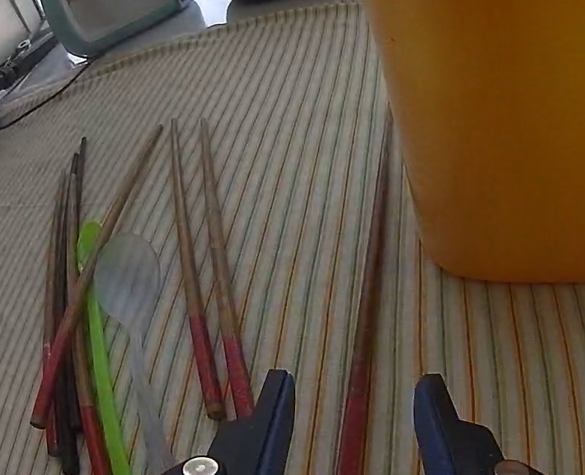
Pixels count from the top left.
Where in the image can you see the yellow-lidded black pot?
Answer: Not in the image.
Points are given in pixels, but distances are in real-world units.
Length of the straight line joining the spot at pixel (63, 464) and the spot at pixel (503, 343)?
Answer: ~194 millimeters.
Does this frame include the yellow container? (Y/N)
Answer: Y.
